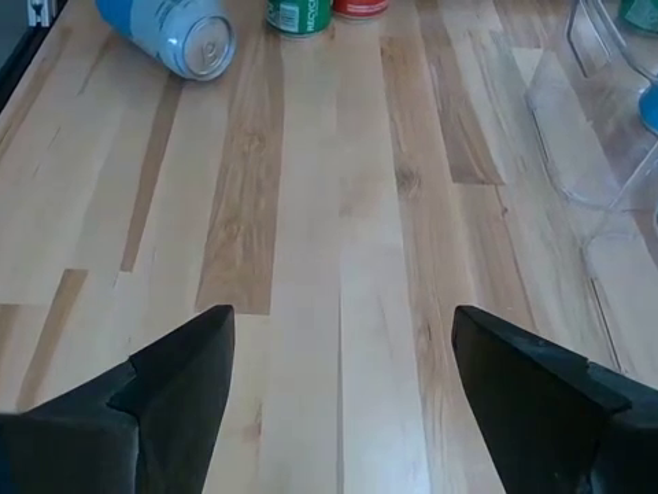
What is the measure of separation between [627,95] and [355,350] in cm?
36.4

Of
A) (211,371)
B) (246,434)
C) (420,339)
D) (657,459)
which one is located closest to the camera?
(657,459)

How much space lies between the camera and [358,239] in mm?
306

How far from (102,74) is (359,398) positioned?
0.352 metres

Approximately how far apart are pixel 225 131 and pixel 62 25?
229mm

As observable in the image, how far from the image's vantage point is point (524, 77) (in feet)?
1.404

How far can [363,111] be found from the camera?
1.253 feet

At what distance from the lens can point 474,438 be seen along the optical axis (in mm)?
239

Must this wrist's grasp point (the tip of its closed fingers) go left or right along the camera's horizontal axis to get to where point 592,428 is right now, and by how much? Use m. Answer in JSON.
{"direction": "right", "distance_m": 0.033}

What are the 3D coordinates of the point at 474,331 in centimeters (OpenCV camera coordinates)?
(3.0, 1.8, 9.4)

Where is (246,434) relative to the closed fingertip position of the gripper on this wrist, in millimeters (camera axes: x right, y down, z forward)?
(-48, 79, 120)

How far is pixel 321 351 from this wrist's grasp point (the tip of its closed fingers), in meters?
0.155

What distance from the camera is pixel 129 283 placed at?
272 millimetres

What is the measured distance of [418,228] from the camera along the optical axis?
316 millimetres

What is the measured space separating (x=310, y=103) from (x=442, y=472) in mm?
294

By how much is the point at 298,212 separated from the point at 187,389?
0.248m

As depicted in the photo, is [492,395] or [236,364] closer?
[492,395]

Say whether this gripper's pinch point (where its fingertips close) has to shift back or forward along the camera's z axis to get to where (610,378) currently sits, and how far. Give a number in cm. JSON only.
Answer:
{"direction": "back", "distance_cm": 3.8}

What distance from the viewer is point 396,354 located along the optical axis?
262mm

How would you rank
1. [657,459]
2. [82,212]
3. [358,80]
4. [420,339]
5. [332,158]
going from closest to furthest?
[657,459] → [420,339] → [82,212] → [332,158] → [358,80]

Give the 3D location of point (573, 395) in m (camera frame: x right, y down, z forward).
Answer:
(0.036, 0.022, 0.067)

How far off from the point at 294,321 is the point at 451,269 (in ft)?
0.365

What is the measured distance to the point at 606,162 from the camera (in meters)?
0.369

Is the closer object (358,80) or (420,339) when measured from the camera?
(420,339)

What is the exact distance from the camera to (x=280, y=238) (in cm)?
30.2

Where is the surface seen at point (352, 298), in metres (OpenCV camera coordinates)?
(0.015, 0.032, 0.281)

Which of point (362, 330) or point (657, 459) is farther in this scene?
point (362, 330)
